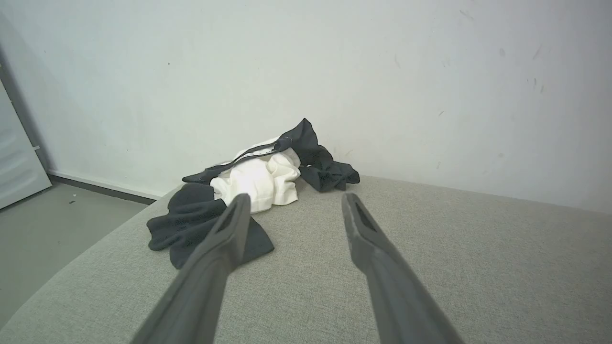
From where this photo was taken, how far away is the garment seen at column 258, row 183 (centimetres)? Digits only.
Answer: 37.0
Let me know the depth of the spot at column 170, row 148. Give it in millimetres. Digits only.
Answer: 846
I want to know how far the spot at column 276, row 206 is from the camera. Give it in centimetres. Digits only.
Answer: 37.9
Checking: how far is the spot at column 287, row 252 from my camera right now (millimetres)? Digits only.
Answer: 291
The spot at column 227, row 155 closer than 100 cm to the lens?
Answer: Yes.
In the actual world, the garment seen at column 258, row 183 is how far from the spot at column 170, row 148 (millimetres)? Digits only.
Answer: 636
